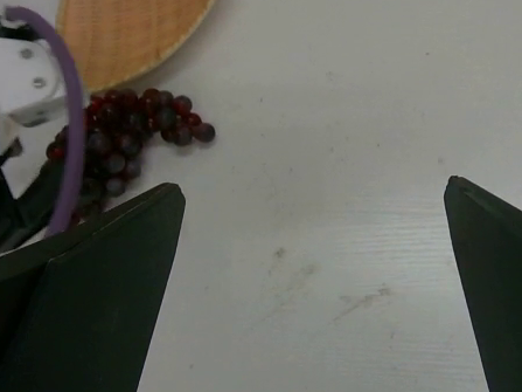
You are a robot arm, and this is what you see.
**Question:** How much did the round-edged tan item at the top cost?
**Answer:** The photo can't show that.

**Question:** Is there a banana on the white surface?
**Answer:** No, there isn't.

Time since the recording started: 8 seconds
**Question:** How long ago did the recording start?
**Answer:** 8 seconds ago.

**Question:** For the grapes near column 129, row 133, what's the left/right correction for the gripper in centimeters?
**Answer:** 18.2 centimetres to the left.

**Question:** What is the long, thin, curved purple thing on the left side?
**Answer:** It looks like a purple cable or tube.

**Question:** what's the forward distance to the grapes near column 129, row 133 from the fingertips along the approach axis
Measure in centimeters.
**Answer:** About 19.8 centimetres.

